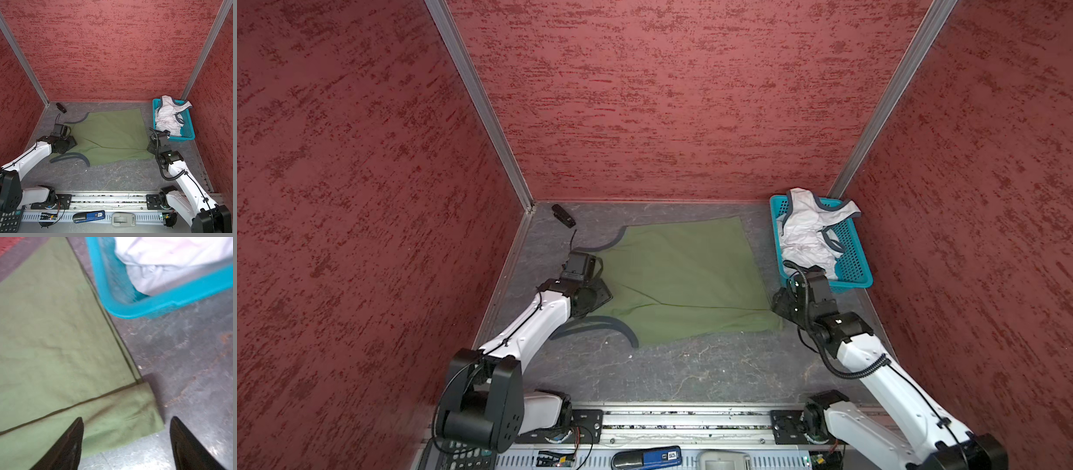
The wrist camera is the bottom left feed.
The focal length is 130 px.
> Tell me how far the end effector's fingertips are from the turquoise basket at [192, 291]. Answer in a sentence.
The gap from the gripper tips to the turquoise basket at [192, 291] is around 11.1cm.
